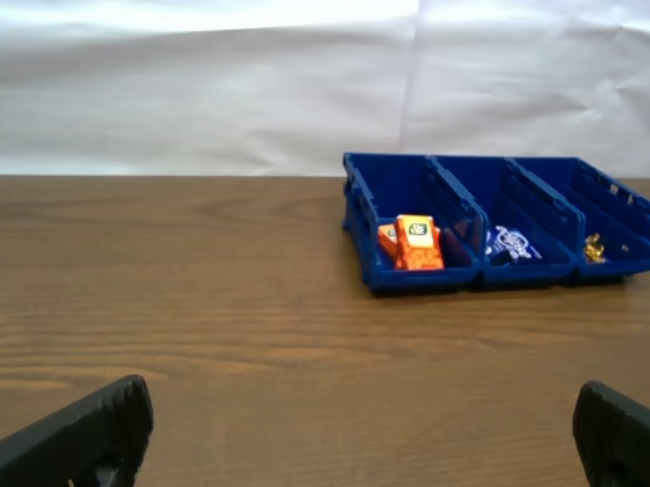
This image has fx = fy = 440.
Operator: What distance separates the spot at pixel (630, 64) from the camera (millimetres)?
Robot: It's 596mm away.
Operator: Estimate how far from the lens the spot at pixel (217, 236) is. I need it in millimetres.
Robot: Somewhere near 479mm.
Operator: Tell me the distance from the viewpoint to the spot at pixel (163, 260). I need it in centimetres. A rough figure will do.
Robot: It's 44cm away.
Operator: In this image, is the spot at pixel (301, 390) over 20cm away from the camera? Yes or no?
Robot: Yes.
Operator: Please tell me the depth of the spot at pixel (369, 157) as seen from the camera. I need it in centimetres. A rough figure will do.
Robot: It's about 48cm away.
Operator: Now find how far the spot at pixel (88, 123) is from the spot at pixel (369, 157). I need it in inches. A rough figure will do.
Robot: It comes to 14in.
